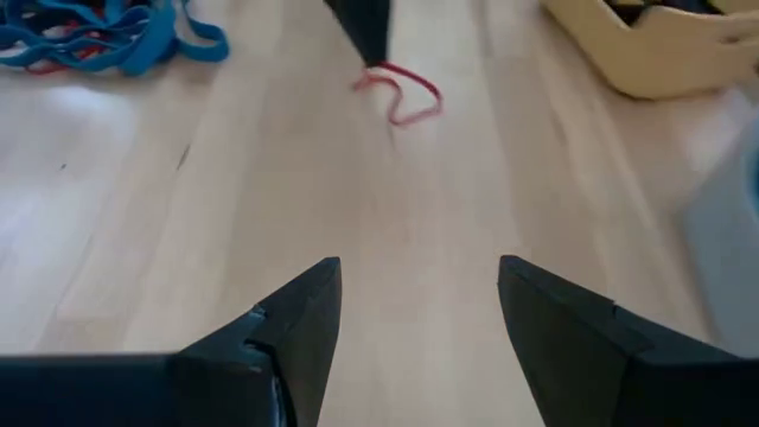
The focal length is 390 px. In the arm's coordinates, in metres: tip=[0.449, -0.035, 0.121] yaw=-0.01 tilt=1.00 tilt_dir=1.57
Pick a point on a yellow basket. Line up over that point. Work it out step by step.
Yellow basket: pixel (683, 52)
Going straight down, the gripper lands at: (399, 381)
Gap right in the image ≈ 0.204 m
Gap up in the image ≈ 0.204 m
Image right, in the arm's axes = (cos(yaw), sin(yaw)) = (cos(-0.01), sin(-0.01)) = (1.000, -0.010)
Image up, in the arm's axes = (-sin(yaw), cos(yaw)) = (0.010, 1.000)
Move = gap right × image right + gap up × image up = 0.204 × (1.000, -0.010) + 0.204 × (0.010, 1.000) = (0.206, 0.202) m
Goal = tip + move = (0.449, -0.035) + (0.206, 0.202) = (0.655, 0.167) m
Length of the move = √(0.206² + 0.202²) = 0.289 m
Lined up already (within 0.02 m)? 0.289 ≥ 0.02, so no
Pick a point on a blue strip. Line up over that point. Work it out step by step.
Blue strip: pixel (140, 42)
Going straight down, the gripper lands at: (399, 381)
Gap right in the image ≈ -0.213 m
Gap up in the image ≈ 0.256 m
Image right, in the arm's axes = (cos(yaw), sin(yaw)) = (cos(-0.01), sin(-0.01)) = (1.000, -0.010)
Image up, in the arm's axes = (-sin(yaw), cos(yaw)) = (0.010, 1.000)
Move = gap right × image right + gap up × image up = -0.213 × (1.000, -0.010) + 0.256 × (0.010, 1.000) = (-0.210, 0.258) m
Goal = tip + move = (0.449, -0.035) + (-0.210, 0.258) = (0.239, 0.223) m
Length of the move = √((-0.210)² + 0.258²) = 0.333 m
Lined up already (within 0.02 m)? 0.333 ≥ 0.02, so no
